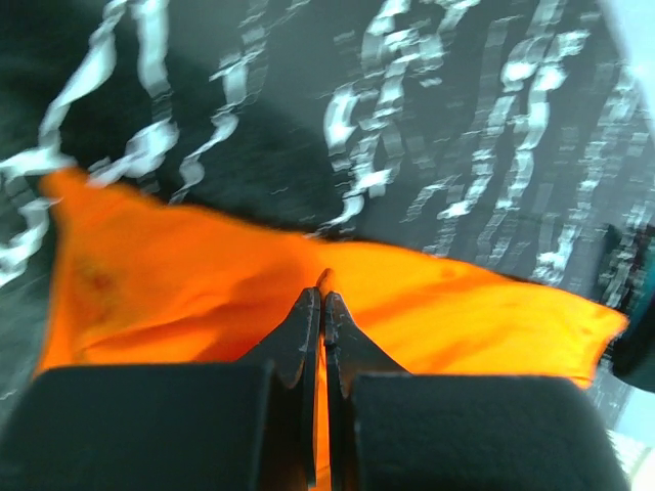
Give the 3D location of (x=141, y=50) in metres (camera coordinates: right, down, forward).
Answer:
(-0.064, -0.068, 0.135)

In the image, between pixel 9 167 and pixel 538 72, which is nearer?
pixel 9 167

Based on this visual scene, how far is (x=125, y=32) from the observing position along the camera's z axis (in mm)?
131

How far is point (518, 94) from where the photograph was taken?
27.1cm

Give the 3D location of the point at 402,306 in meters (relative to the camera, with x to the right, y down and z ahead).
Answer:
(0.047, 0.036, 0.254)

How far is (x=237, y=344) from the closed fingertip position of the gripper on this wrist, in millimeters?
52

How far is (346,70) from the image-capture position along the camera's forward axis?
18.5cm

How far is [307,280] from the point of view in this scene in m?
0.186

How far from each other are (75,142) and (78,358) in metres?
0.079

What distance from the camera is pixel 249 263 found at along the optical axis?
17.2cm

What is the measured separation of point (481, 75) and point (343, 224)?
132mm

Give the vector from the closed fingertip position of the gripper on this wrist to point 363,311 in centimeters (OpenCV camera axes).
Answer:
(2.2, 1.7, 8.5)

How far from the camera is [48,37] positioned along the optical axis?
0.393ft

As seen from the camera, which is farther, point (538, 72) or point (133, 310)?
point (538, 72)

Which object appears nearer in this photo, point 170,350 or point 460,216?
point 170,350

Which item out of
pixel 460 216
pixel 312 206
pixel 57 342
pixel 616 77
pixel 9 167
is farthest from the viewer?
pixel 616 77

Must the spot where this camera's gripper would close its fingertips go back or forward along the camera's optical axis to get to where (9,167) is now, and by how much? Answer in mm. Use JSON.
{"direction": "back", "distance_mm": 26}

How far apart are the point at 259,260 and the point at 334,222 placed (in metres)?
0.050

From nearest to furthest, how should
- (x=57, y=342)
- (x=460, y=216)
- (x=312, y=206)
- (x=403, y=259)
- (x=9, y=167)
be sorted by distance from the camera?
(x=9, y=167)
(x=57, y=342)
(x=312, y=206)
(x=403, y=259)
(x=460, y=216)

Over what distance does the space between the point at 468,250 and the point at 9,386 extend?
265 mm

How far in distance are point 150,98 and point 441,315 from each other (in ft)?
0.741

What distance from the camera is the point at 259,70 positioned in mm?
161

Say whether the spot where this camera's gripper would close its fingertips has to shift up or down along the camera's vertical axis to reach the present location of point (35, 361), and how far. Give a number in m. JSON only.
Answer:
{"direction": "down", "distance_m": 0.021}

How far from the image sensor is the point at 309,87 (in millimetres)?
177

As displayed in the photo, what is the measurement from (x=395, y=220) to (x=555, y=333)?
29.7cm

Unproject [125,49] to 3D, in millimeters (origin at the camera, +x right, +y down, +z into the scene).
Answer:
(-68, -67, 132)

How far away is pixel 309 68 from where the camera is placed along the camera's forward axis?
174mm
